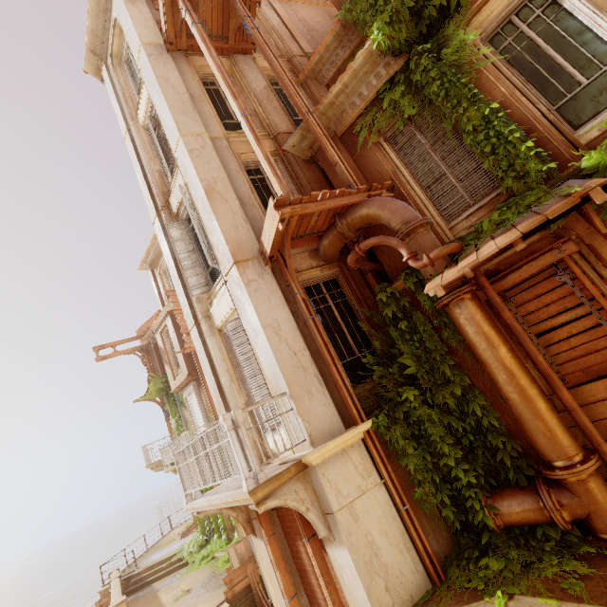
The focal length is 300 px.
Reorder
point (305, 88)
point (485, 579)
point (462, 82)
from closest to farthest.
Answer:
point (485, 579), point (462, 82), point (305, 88)

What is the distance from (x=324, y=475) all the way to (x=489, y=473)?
2.78m

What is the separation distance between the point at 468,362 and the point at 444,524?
2671 mm

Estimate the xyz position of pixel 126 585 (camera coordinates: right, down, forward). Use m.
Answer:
(-9.44, 15.06, 16.20)

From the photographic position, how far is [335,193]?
5773 mm

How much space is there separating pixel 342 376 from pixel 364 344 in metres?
1.51

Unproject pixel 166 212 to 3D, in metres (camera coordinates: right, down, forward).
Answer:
(-4.12, -2.72, 9.12)

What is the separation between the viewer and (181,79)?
845cm

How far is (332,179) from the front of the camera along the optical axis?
23.9ft

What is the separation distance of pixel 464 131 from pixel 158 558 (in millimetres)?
23643

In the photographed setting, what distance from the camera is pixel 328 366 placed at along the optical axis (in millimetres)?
5746

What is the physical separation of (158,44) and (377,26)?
22.1 feet

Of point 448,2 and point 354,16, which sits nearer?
point 448,2

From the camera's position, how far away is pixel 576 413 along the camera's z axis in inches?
168

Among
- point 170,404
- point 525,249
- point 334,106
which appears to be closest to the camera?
point 525,249

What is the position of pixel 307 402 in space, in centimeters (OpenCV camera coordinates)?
(8, 177, 543)

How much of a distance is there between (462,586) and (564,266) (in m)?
5.10

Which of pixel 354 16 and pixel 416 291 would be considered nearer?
pixel 416 291

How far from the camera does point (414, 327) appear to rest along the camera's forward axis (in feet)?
19.4

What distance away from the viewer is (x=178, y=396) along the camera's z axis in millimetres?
18547

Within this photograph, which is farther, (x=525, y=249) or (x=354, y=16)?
(x=354, y=16)

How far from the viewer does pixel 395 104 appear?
650 centimetres

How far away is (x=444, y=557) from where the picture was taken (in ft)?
16.0
